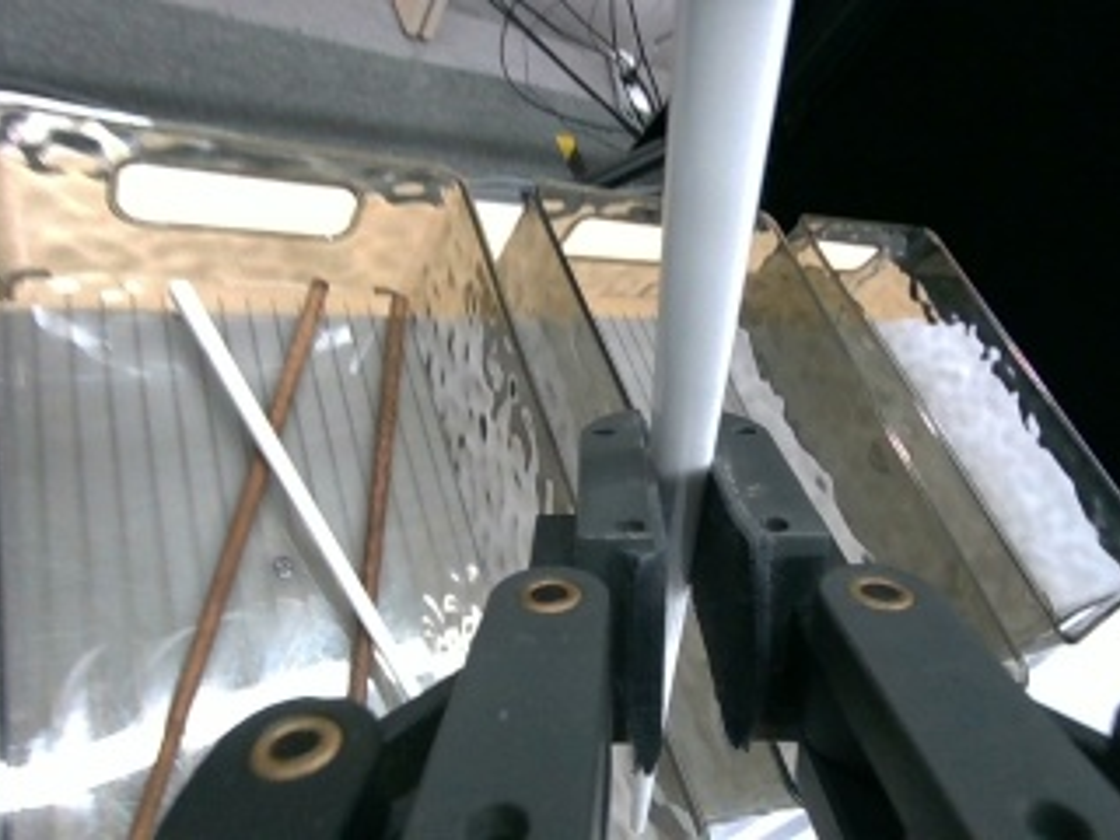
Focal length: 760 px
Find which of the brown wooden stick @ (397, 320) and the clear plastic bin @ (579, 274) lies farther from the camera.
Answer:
the clear plastic bin
